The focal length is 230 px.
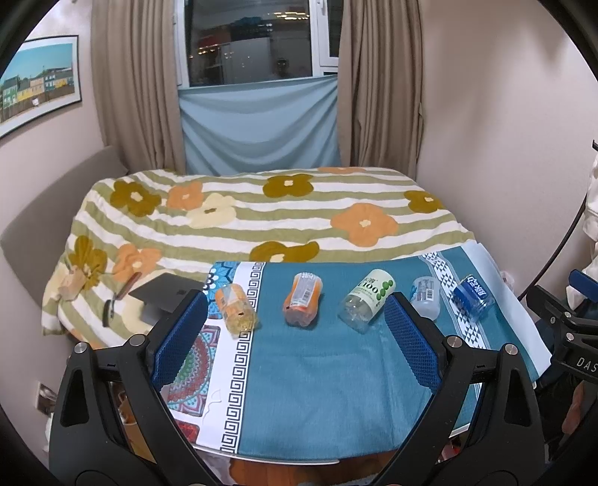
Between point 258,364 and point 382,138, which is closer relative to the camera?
point 258,364

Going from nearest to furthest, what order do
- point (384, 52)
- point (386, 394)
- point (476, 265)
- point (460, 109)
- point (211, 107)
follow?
point (386, 394), point (476, 265), point (460, 109), point (384, 52), point (211, 107)

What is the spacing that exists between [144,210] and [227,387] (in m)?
1.045

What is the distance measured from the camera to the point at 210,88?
1.246 metres

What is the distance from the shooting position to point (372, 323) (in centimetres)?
38.9

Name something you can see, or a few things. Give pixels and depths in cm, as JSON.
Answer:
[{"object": "teal cloth", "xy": [318, 354], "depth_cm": 34.8}, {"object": "pale translucent cup", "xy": [425, 296], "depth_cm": 35.7}, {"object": "floral striped blanket", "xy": [261, 209], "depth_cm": 105.0}, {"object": "blue cup", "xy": [472, 297], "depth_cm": 34.3}, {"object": "orange cup", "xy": [304, 298], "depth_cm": 37.9}, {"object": "dark laptop", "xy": [164, 294], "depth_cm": 59.7}]

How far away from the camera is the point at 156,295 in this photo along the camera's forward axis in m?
0.575

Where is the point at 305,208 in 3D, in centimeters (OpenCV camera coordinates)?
(3.6, -9.6, 104.0)

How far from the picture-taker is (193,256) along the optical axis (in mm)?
834

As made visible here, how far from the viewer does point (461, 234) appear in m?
0.767

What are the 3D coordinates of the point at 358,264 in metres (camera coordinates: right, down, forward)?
(0.141, 0.081, 0.522)

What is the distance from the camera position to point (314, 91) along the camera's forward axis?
1339mm

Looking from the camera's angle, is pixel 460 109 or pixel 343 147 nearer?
pixel 460 109

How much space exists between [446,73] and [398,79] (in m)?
0.366

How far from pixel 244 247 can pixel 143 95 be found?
1.195m

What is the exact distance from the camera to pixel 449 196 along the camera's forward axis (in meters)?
1.122

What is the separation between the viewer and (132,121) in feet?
3.641

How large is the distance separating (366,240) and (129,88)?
1636 millimetres
